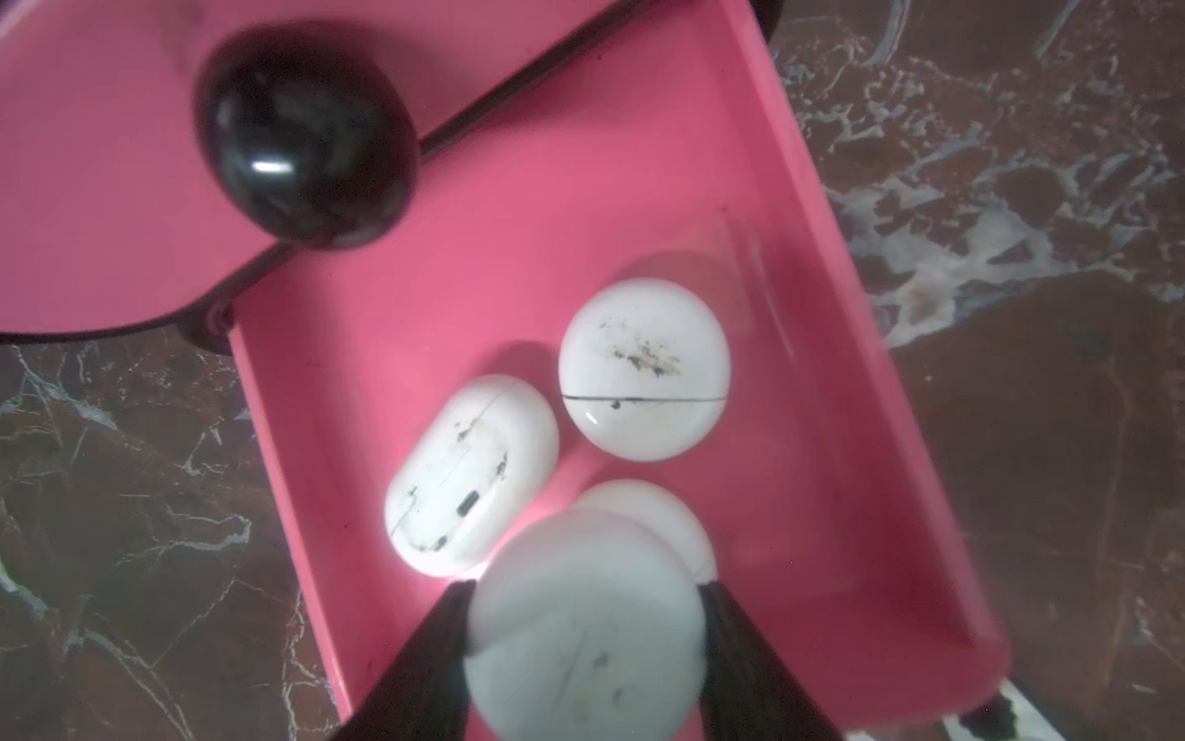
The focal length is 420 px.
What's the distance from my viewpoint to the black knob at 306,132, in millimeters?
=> 59 mm from the camera.
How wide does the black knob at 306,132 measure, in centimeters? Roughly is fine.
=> It's about 3 cm across.
